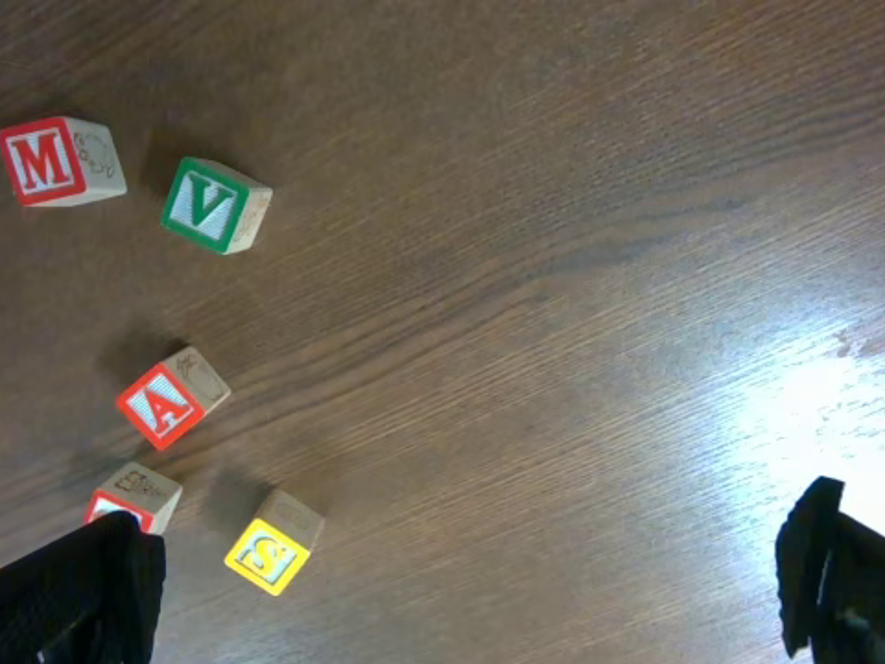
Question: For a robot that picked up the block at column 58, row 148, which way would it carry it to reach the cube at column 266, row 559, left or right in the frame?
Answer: Right

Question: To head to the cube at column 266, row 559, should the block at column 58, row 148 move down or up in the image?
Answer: Down

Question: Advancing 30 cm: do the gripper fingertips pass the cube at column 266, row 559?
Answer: Yes

